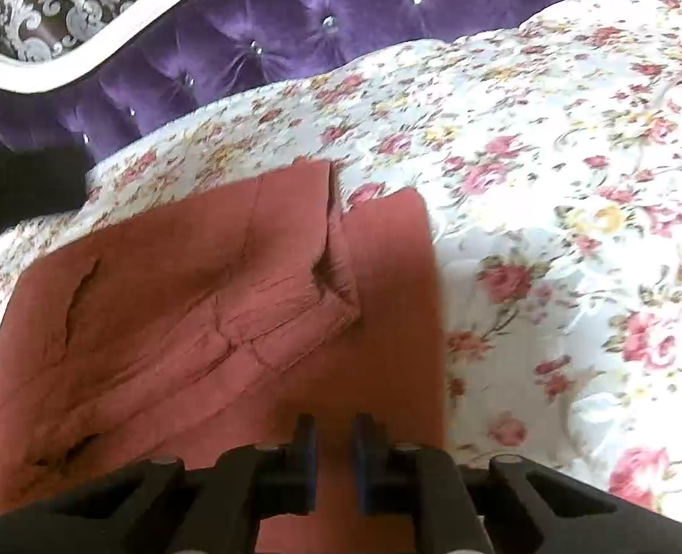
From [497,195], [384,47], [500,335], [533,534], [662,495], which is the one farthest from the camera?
[384,47]

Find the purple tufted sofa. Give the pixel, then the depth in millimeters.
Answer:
(301, 26), 449 millimeters

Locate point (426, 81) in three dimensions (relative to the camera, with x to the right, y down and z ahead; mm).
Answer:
(71, -163, 362)

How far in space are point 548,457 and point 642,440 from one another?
0.034 meters

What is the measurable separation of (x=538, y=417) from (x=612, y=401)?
28mm

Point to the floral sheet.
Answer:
(608,170)

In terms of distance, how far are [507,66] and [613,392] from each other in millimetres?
289

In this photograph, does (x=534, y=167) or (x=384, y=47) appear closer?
(x=534, y=167)

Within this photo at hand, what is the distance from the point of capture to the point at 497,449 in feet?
0.474

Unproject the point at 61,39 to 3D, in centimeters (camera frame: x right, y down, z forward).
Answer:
(-41.4, -36.9, 54.8)

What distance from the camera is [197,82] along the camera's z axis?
504 millimetres

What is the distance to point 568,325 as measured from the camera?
165mm

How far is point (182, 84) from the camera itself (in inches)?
20.02

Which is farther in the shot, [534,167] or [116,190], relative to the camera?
[116,190]

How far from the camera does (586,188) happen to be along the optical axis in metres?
0.208

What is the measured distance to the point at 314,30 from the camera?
0.451 m

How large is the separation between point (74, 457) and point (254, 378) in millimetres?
93

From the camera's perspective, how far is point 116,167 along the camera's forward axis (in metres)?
0.519

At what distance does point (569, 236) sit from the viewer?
0.193 m

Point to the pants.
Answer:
[175, 308]
